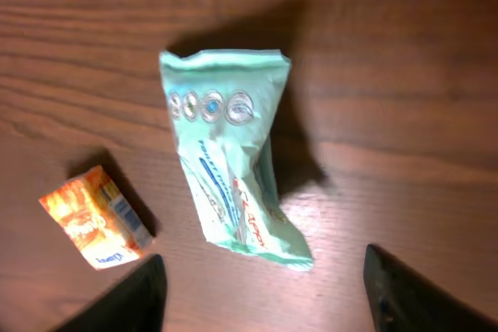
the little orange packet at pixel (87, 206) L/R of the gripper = left
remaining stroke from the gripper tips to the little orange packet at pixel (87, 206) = 4.2 inches
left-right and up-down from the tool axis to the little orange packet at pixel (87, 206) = 4.8 inches left / 1.7 inches down
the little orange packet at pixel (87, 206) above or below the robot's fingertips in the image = above
